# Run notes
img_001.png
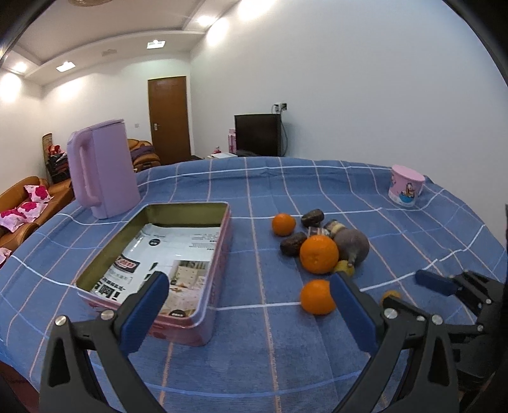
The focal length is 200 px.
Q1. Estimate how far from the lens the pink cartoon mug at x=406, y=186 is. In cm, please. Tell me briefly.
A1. Around 35 cm.

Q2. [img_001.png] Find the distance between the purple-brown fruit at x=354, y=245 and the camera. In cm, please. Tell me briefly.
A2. The camera is 20 cm from the purple-brown fruit at x=354, y=245.

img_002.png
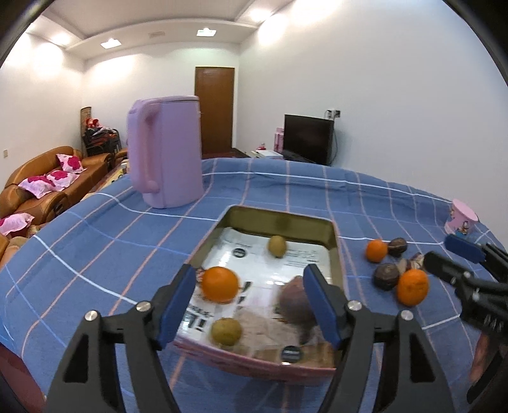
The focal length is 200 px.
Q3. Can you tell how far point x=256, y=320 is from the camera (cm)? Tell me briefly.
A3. 17 cm or so.

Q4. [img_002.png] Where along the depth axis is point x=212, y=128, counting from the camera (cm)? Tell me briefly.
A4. It's 396 cm away.

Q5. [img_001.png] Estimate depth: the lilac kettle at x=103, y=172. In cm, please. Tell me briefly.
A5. Around 32 cm.

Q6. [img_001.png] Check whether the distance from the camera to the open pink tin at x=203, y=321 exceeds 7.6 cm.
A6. yes

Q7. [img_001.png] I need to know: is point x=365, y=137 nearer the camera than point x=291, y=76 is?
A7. yes

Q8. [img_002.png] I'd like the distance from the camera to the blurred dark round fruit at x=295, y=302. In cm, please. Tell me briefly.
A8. Its depth is about 15 cm.

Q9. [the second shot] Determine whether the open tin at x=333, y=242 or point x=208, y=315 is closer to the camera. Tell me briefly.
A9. Point x=208, y=315 is nearer the lens.

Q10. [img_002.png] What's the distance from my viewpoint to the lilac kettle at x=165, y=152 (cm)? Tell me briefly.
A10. Its depth is about 31 cm.

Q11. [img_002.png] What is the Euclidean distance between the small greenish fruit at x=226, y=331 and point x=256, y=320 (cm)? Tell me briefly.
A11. Straight line: 4 cm.

